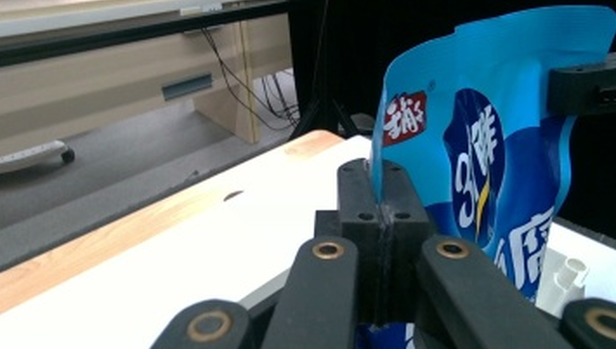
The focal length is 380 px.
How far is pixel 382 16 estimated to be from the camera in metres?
1.450

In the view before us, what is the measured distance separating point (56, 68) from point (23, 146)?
27.9 cm

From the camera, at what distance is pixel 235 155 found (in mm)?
1773

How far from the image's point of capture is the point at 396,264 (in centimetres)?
7.8

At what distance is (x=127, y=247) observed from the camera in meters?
0.494

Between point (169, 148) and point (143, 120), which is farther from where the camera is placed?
point (143, 120)

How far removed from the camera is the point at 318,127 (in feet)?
5.346

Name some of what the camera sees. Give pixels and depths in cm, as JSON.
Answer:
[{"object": "pouch", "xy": [483, 150], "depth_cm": 15.6}]

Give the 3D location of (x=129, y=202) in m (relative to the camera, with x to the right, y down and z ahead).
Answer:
(-0.695, 0.108, 1.504)

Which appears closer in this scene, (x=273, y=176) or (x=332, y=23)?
(x=273, y=176)

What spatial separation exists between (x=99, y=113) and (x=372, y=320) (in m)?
1.504

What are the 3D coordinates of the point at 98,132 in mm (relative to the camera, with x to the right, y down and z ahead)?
(-1078, -216, 1983)

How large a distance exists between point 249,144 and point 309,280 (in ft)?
5.910

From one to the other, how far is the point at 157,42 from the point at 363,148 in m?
1.052

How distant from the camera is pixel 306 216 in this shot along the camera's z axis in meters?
0.511

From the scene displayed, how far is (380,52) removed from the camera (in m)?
1.531

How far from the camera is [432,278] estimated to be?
64mm

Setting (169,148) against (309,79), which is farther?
(169,148)
